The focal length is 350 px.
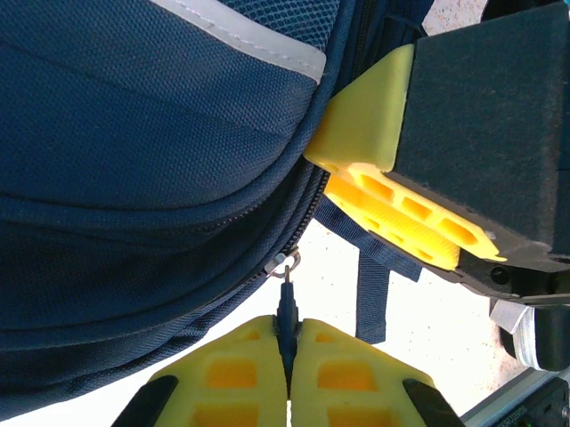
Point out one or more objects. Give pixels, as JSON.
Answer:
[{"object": "metal slider", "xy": [280, 263]}]

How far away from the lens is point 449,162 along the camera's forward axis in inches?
2.97

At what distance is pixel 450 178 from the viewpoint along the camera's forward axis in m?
0.075

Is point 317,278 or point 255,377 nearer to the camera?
point 255,377

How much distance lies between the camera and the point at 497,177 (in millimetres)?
72

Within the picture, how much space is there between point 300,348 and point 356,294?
168mm

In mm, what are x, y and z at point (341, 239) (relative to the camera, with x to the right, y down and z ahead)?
(36, 17, 223)

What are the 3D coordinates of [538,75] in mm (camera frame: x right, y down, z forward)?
(56, -30, 75)

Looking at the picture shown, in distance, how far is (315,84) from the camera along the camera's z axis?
95mm

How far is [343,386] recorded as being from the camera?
0.066m

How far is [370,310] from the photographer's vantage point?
23.9cm

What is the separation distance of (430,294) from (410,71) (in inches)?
8.87

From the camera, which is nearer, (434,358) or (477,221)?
(477,221)

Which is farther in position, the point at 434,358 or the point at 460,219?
the point at 434,358

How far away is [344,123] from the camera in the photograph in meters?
0.095

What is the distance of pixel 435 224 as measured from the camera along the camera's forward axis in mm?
91

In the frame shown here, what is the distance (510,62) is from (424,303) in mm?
224

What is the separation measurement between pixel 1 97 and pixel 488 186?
0.099m
